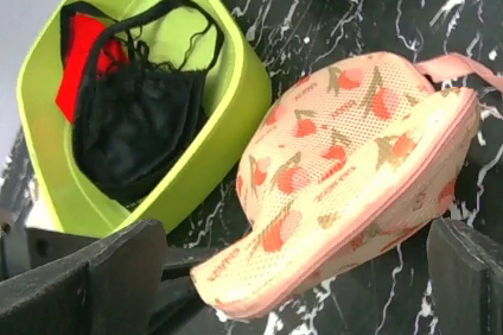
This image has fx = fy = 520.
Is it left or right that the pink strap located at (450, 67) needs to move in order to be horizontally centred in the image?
Left.
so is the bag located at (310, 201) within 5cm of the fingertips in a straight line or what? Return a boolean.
False
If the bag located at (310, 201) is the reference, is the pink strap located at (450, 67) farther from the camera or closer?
Farther.
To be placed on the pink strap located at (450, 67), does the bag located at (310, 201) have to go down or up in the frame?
Up.
